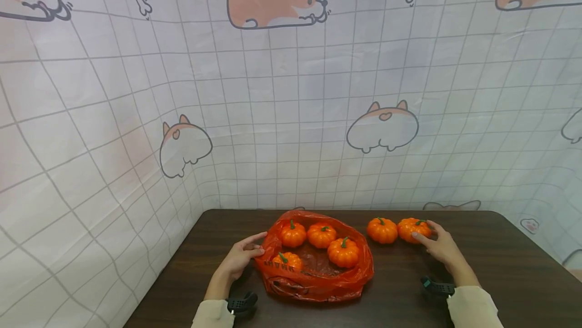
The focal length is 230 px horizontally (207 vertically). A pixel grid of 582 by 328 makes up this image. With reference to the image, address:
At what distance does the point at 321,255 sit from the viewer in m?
0.624

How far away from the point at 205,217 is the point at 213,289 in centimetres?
39.1

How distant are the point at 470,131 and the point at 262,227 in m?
0.749

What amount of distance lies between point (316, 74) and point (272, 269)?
551mm

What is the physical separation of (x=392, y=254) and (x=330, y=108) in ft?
1.596

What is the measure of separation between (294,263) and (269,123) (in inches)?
16.77

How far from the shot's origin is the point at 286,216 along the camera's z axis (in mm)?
653

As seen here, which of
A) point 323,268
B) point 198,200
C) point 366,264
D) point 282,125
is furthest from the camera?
point 198,200

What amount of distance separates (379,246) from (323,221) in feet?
0.590

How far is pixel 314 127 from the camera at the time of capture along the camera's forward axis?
676mm

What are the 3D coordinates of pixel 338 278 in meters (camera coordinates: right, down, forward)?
(0.101, 0.272, 0.486)

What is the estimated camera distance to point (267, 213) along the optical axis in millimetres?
881

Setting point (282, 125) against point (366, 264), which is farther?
point (282, 125)

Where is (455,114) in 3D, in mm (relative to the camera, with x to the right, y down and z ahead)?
(471, -161, 653)

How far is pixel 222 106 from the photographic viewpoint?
64.6 centimetres

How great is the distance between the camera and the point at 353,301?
498 millimetres

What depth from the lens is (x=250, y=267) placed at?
0.604m

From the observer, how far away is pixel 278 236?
631 millimetres

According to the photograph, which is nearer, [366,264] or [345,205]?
[366,264]

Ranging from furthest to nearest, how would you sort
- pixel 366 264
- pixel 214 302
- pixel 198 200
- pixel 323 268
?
pixel 198 200
pixel 323 268
pixel 366 264
pixel 214 302

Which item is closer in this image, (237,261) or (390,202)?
(237,261)

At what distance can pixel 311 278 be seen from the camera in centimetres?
49.2

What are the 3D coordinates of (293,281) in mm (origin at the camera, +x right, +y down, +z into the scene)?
(4, 289, 504)
